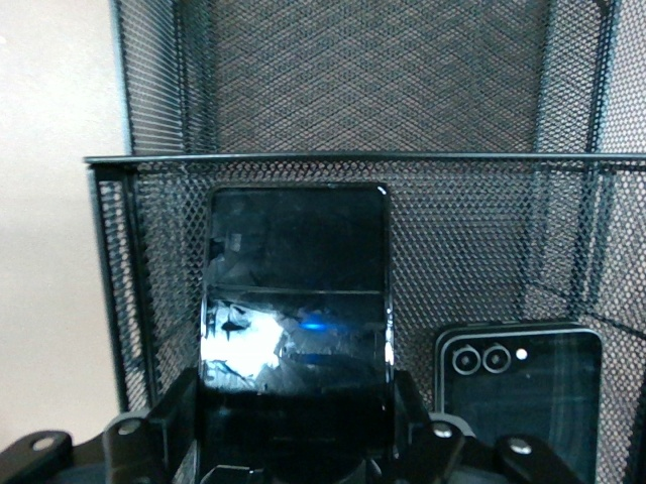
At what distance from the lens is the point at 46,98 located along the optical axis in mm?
271

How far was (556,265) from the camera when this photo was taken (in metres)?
0.265

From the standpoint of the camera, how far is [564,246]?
0.256m

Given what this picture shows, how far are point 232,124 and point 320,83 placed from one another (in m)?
0.069

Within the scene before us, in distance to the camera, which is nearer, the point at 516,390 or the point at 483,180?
the point at 516,390

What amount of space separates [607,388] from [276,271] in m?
0.199

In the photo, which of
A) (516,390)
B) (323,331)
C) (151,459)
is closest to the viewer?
(151,459)

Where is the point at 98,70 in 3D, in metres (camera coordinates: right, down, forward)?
(-0.158, -0.121, 0.269)

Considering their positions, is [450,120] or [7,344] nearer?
[450,120]

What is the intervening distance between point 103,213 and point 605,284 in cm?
25.3

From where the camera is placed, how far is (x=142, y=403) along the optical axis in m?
0.171

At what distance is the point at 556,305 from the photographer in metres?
0.264

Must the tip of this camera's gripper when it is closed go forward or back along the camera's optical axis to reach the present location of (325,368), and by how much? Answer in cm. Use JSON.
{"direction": "back", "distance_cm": 2.3}

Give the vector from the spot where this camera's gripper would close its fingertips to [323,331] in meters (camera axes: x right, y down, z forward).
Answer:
(0.010, -0.028, -0.021)

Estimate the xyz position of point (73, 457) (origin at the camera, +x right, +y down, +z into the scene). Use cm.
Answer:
(-6.9, 5.8, 10.5)

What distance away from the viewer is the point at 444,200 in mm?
291

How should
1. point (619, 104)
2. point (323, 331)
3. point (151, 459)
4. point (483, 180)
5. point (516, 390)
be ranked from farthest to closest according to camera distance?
point (483, 180) > point (619, 104) > point (516, 390) > point (323, 331) > point (151, 459)

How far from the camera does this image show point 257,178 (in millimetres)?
158

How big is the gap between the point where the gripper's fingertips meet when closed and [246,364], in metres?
0.032

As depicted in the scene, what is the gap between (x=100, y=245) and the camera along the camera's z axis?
0.150m

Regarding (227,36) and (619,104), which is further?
(227,36)

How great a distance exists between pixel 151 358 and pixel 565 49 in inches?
12.24

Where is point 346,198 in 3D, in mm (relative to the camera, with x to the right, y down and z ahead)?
(8, -17, 150)

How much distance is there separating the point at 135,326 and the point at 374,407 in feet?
0.346

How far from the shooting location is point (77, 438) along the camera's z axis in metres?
0.321

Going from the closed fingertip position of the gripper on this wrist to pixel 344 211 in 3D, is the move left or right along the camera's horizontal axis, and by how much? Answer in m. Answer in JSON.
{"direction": "right", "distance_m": 0.018}

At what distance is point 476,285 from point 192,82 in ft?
0.810
